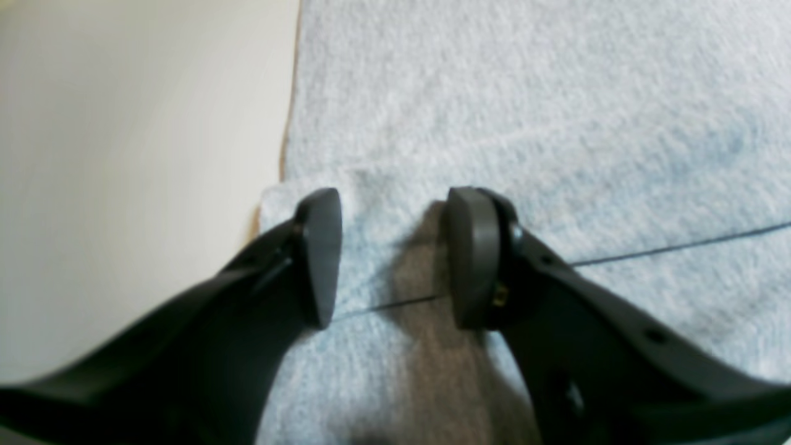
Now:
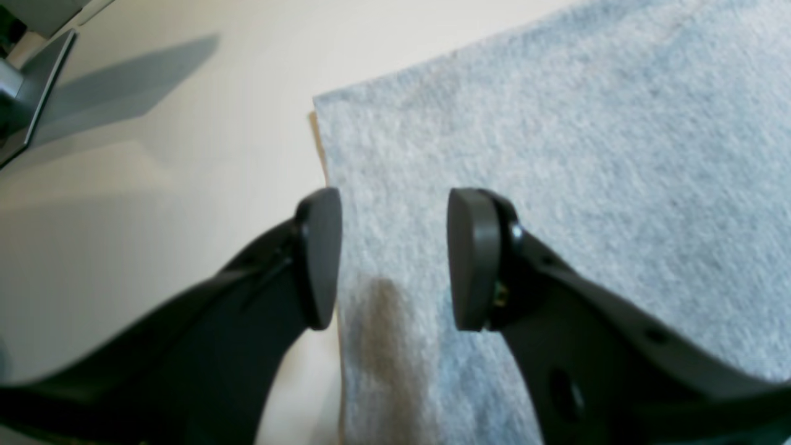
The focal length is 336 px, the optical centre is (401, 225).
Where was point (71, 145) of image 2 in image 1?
out of view
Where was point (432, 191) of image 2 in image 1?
out of view
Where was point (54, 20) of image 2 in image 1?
out of view
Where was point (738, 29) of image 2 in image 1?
out of view
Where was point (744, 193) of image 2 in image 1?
out of view
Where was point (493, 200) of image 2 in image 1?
on the gripper
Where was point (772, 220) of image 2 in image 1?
out of view
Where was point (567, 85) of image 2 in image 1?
out of view
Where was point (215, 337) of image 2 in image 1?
on the gripper
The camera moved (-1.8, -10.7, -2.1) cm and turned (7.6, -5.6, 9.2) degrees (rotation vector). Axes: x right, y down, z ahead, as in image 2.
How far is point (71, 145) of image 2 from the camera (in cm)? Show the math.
In image 1: out of view, so can't triangulate
Estimated depth ≈ 36.8 cm
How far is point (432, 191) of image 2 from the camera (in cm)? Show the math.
In image 1: out of view, so can't triangulate
Estimated depth ≈ 19.2 cm
